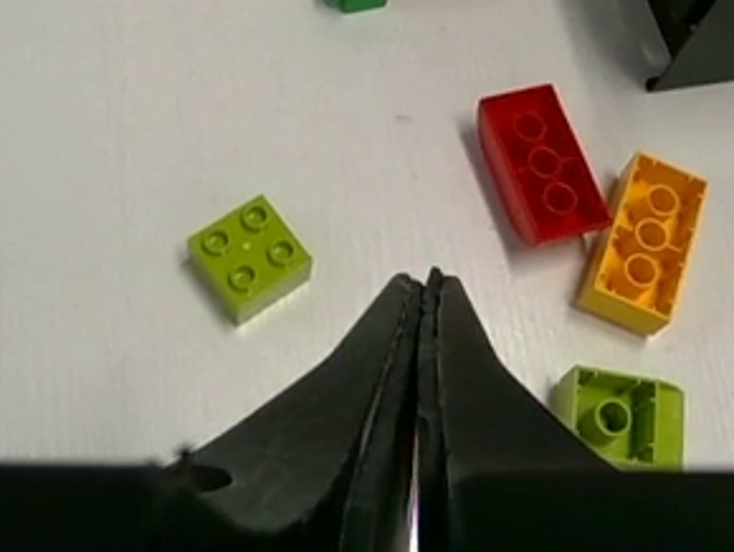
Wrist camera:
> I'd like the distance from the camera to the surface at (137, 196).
I'd estimate 375 millimetres.
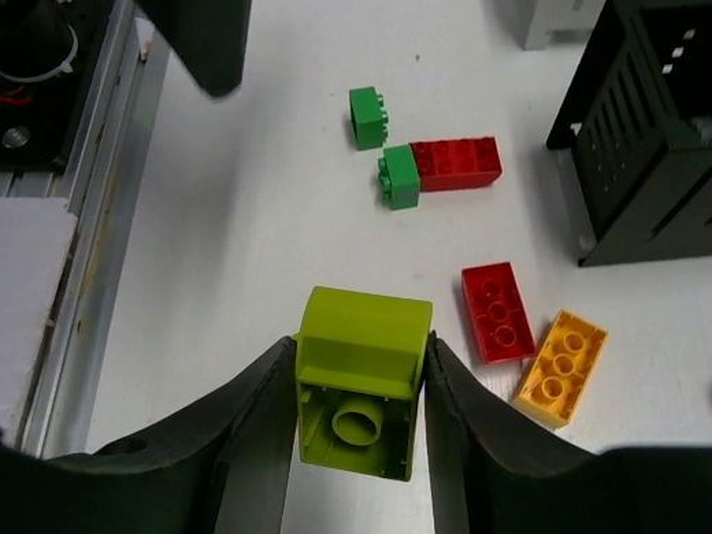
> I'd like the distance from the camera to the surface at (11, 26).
I'd estimate 392 millimetres.
